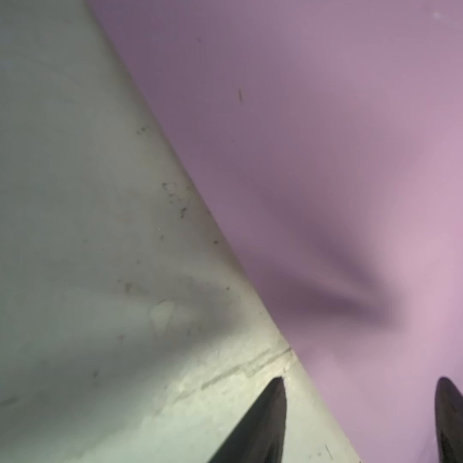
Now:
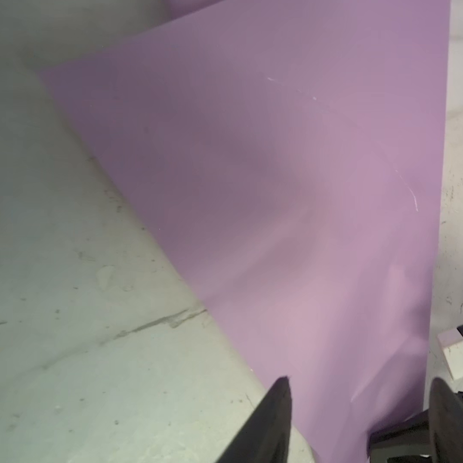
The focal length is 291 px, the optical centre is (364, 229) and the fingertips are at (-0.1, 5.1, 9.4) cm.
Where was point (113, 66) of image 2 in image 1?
out of view
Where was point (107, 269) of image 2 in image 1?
[166, 306]
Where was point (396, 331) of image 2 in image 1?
out of view
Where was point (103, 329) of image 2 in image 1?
[158, 391]
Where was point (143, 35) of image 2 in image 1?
out of view
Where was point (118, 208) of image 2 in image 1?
[182, 212]
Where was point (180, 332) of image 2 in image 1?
[256, 382]
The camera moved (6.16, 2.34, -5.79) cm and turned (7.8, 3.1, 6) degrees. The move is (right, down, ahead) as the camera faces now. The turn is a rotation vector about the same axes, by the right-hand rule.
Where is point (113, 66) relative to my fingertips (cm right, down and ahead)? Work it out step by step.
Match in image 1: out of view, so can't triangulate
Depth by eye ≈ 14.5 cm
Right of the camera ≈ -12.5 cm
Down from the camera ≈ -7.7 cm
Offset = (right, down, depth) - fingertips = (-12.5, -7.7, 14.5) - (-0.1, 5.1, 9.4) = (-12.4, -12.8, 5.1) cm
Would the fingertips close on that exact spot? no
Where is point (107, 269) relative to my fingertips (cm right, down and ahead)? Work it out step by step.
Match in image 1: (166, 306)
Lens distortion: small
Without the rotation = (166, 306) rotated by (-7.8, -3.1, -6) degrees = (143, 378)
Shift in y = 378 - 269 = 109 px
Pixels from centre = 378 - 229 = 149 px
Depth = (focal length × move down - pixels from centre × move ahead) / shift = (291 × 2.34 - 149 × (-5.79)) / 109 = (680.94 - (-862.71)) / 109 = 1543.65 / 109 = 14.2 cm
Right of the camera = (x - centre x) × depth / focal length = (107 - 364) × 14.2 / 291 = -12.5 cm
Down from the camera = (y - centre y) × depth / focal length = (269 - 229) × 14.2 / 291 = 2.0 cm
Offset = (right, down, depth) - fingertips = (-12.5, 2.0, 14.2) - (-0.1, 5.1, 9.4) = (-12.4, -3.1, 4.8) cm
Would the fingertips close on that exact spot? no
